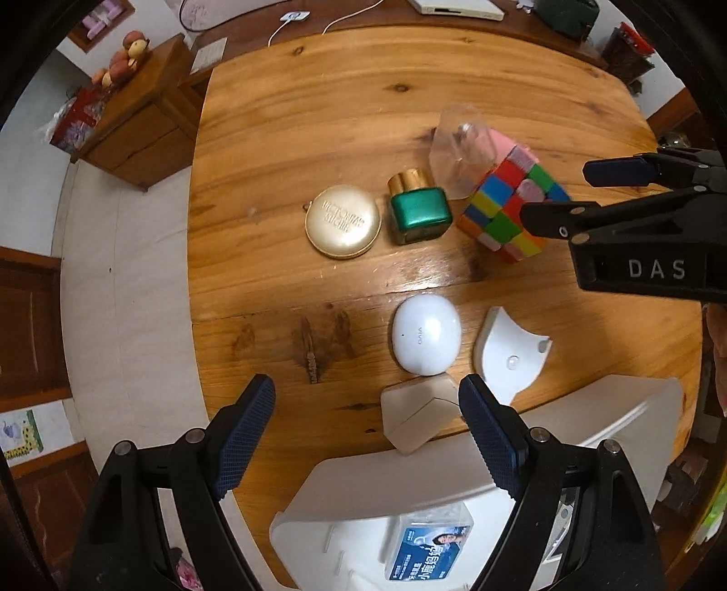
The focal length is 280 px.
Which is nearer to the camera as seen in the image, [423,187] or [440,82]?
[423,187]

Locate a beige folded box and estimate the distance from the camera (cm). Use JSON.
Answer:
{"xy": [418, 416], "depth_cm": 16.7}

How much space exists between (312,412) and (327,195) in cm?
15.6

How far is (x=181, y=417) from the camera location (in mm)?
859

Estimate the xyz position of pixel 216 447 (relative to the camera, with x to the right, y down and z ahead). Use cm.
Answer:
(-4.4, 4.2, 6.6)

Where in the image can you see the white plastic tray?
(627, 409)

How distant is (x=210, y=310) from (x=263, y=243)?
0.070 meters

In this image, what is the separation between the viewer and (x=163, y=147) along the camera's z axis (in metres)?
0.709

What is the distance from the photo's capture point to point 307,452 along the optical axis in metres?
0.192

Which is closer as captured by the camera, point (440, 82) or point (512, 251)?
point (512, 251)

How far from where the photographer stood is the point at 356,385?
7.60 inches

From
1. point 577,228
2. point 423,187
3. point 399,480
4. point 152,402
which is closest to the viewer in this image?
point 577,228

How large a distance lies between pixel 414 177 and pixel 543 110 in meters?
0.201

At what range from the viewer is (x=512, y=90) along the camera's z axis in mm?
199

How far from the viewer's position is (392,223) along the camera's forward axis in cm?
19.7

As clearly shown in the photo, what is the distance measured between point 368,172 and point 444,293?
0.356ft

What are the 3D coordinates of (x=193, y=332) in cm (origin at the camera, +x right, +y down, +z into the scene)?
(-14.3, 2.3, 20.1)

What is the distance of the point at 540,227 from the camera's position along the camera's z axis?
117 mm

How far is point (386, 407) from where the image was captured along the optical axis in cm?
17.2
